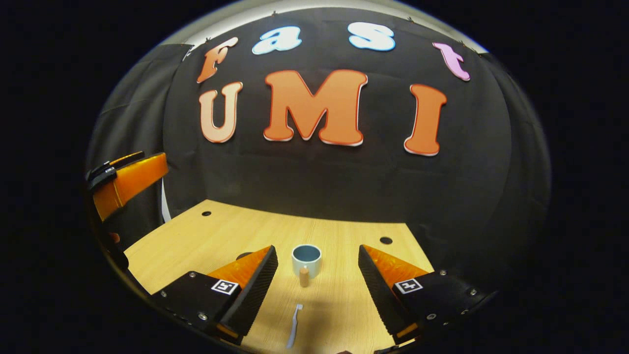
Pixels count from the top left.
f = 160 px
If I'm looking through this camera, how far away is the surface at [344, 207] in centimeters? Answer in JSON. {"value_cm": 59.8}
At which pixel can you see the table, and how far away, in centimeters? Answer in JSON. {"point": [344, 236], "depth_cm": 53.1}
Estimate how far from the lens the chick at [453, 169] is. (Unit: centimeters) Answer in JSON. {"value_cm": null}
